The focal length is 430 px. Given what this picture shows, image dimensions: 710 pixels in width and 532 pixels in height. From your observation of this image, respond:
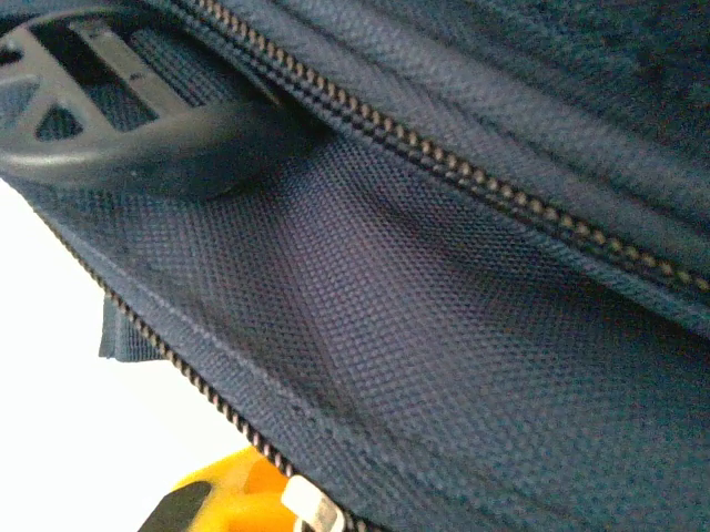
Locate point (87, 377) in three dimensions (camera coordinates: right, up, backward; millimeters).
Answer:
(-108, -45, -171)

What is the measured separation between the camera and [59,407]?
17.4 cm

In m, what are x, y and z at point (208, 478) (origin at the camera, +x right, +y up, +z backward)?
(-0.023, -0.032, -0.066)

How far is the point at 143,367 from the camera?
0.535ft

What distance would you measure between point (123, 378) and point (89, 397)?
0.74 inches

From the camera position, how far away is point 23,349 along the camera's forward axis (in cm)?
18.5

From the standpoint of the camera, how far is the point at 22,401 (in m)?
0.181

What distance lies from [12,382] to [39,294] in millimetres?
39

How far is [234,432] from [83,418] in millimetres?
69

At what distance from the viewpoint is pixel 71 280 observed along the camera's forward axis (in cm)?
18.2

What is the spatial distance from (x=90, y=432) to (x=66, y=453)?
0.048ft

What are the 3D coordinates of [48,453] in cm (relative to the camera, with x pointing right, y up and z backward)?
(-12.4, -7.6, -17.2)

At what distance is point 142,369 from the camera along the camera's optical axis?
0.163m

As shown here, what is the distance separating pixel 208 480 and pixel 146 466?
0.114m

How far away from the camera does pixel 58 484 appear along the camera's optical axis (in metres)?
0.168

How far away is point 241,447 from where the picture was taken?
0.145 m

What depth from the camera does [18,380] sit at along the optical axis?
183 mm
